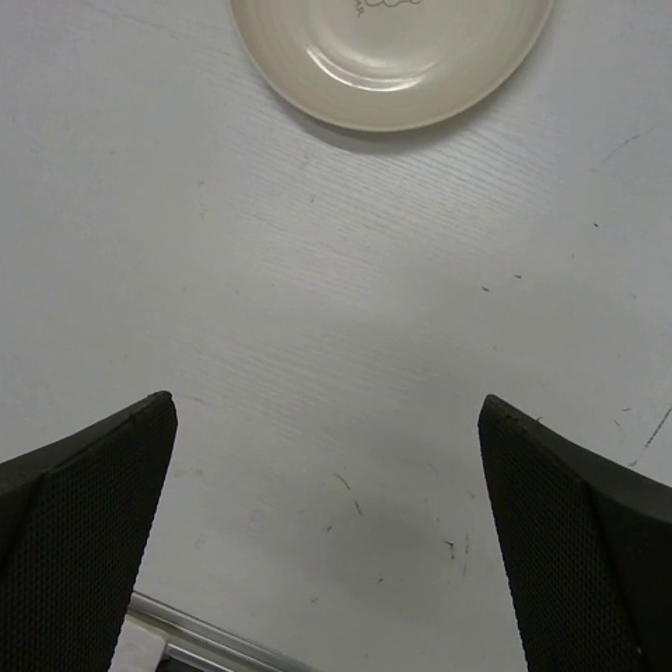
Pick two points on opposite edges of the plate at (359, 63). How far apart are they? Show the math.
Actual span ~ 16.1 cm
Edges: (255, 65), (518, 65)
Span in pixels = 518 - 255 = 263 px
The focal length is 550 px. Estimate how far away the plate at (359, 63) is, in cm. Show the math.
Depth = focal length * actual span / span in pixels = 550 * 16.1 / 263 = 33.7 cm
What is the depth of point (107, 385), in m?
0.394
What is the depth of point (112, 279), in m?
0.384
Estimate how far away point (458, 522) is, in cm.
37.5
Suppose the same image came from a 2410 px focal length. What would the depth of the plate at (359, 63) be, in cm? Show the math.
Depth = focal length * actual span / span in pixels = 2410 * 16.1 / 263 = 147.5 cm
